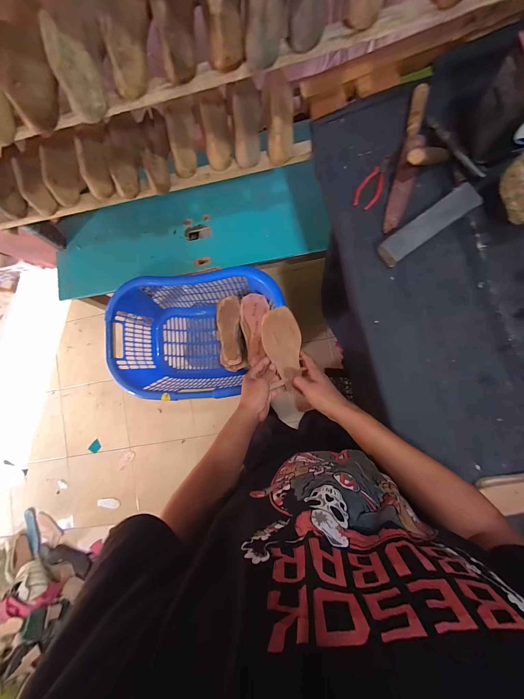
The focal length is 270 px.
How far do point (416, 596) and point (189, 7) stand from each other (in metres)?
0.803

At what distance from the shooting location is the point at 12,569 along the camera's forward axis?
4.970 feet

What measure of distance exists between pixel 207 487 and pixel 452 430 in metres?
0.455

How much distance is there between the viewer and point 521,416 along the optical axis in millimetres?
510

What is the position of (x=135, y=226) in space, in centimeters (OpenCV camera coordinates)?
(-44.5, -43.3, 94.8)

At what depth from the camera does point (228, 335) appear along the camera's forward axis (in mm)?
955

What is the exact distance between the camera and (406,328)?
542 mm

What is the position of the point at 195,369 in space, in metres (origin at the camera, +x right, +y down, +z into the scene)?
(-0.277, 0.081, 1.115)

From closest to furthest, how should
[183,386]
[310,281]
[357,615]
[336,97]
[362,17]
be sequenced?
[357,615]
[362,17]
[336,97]
[183,386]
[310,281]

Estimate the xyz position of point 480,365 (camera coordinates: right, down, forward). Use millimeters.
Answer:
(415, 30, 511)

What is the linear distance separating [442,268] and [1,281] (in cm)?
234.3

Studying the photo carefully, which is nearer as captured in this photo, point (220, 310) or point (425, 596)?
point (425, 596)

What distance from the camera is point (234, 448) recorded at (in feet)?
1.573

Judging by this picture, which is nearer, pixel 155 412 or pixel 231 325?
pixel 231 325

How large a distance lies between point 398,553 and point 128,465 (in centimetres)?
163.5

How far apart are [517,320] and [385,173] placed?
39.9cm

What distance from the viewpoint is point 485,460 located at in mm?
503

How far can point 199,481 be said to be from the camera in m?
0.437

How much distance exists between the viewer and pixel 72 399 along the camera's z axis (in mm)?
1641

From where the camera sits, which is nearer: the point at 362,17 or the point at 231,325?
the point at 362,17

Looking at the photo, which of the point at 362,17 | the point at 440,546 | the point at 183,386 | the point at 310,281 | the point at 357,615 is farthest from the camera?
the point at 310,281

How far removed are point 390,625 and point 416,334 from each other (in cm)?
47.2

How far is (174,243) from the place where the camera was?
0.927m
